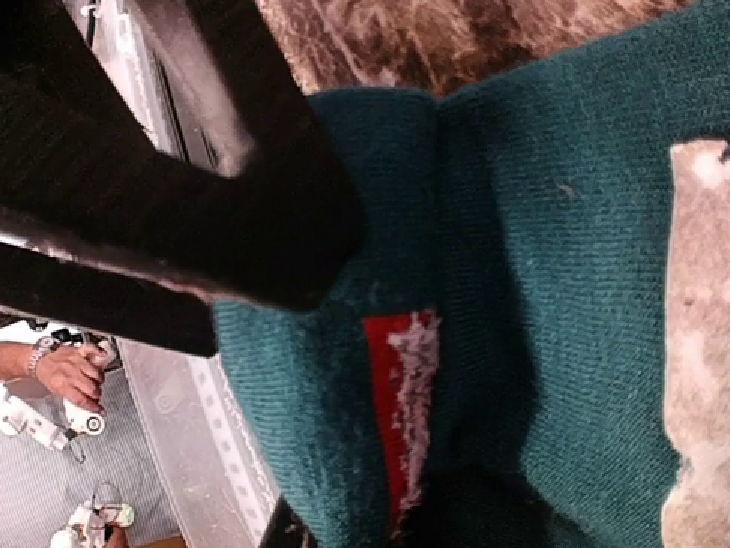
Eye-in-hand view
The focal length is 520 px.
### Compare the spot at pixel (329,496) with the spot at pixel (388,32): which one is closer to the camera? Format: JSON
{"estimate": "spot at pixel (329,496)"}

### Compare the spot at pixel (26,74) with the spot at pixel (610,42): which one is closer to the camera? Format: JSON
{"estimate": "spot at pixel (610,42)"}

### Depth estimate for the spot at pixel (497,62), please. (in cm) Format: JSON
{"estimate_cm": 6.4}

